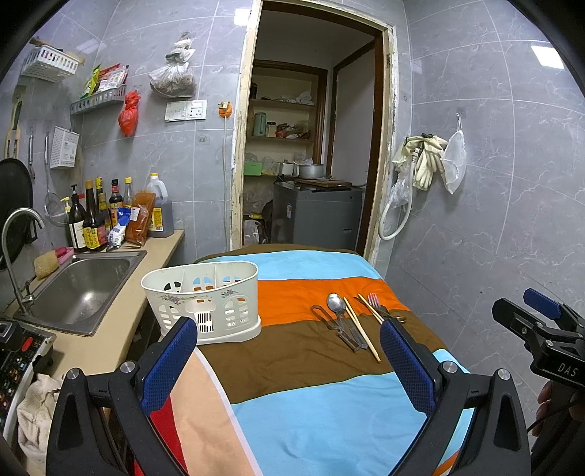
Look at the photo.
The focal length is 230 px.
What's the 3D distance the white caddy near 205,297 to point 200,96 in metres? Digits only.
Answer:
0.819
Give the depth of the white caddy near 205,297 relative to the camera. In metres, please. Digits only.
Answer:
0.298
What's the z-distance of point 156,353 from the camera in metres? Digits only.
Answer:
0.074
How far away does point 378,406 sit from the point where this was shot in metres? Digits only.
Answer:
0.239
Quick one: depth of point 451,260 in metres? Digits only.
Answer:
0.768
whats closer to the camera point 434,301 or point 321,374
Answer:
point 321,374
I'd like the distance from the camera to point 340,139. In metres, please. Digits only.
Answer:
1.760
